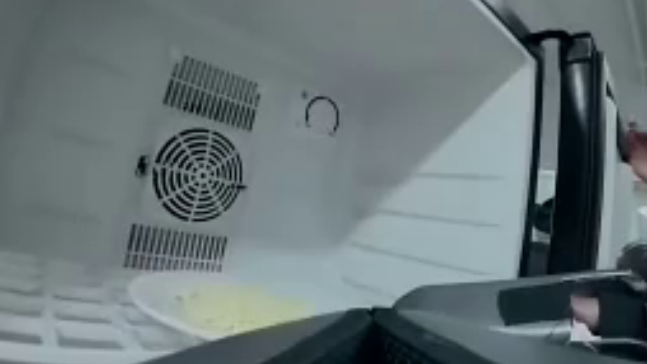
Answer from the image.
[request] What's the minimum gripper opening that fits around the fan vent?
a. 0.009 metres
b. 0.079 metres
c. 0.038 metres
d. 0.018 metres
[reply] b. 0.079 metres
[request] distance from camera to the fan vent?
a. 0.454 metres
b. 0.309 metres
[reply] b. 0.309 metres
